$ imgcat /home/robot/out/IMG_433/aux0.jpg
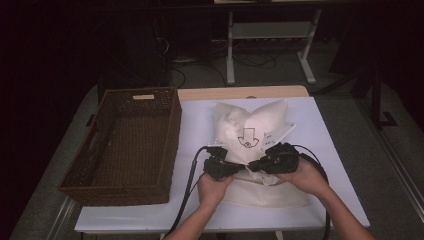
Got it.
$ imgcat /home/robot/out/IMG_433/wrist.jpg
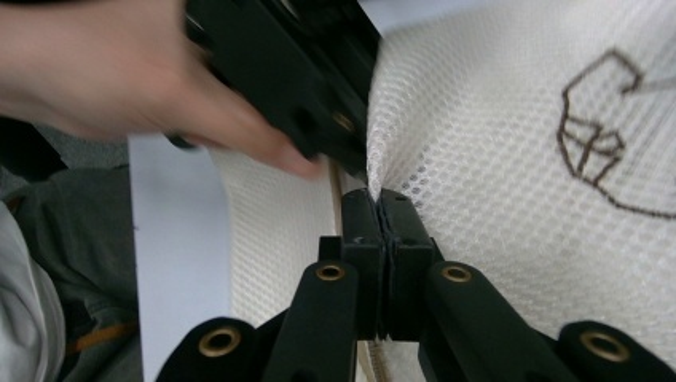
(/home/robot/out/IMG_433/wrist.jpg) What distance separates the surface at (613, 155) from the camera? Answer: 13.5 cm or so.
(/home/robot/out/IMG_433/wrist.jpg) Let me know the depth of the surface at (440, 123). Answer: Approximately 15.4 cm.
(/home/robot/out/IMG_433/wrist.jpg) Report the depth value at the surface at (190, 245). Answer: It's roughly 21.5 cm from the lens.
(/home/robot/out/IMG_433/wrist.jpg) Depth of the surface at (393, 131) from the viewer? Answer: Roughly 13.1 cm from the viewpoint.
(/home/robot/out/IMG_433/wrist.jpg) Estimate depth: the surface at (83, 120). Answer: The surface at (83, 120) sits about 14.0 cm away.
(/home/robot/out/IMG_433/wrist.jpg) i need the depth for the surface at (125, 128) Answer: 14.2 cm, roughly.
